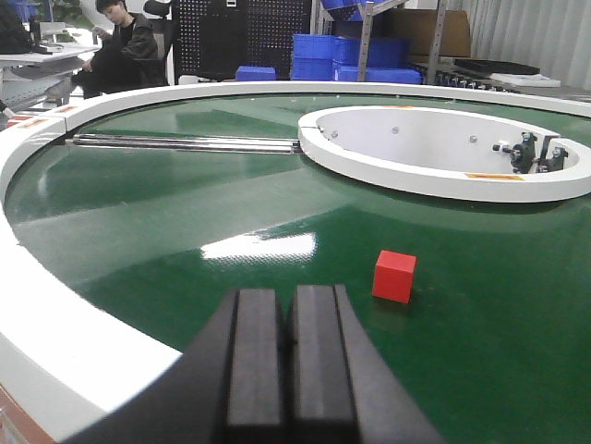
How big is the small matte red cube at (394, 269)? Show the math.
Real size ~ 4.7 cm
Edges: (389, 299), (398, 253)
Size in pixels = sqrt((398 - 389)**2 + (299 - 253)**2) = 47 px
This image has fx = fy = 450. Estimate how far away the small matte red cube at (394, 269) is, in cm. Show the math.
Depth = focal length * real size / size in pixels = 450 * 4.7 / 47 = 45.0 cm
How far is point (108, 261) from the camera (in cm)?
49.0
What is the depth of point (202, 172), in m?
0.783
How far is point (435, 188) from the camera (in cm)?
69.8
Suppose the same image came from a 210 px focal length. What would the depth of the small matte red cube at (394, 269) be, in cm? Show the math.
Depth = focal length * real size / size in pixels = 210 * 4.7 / 47 = 21.0 cm
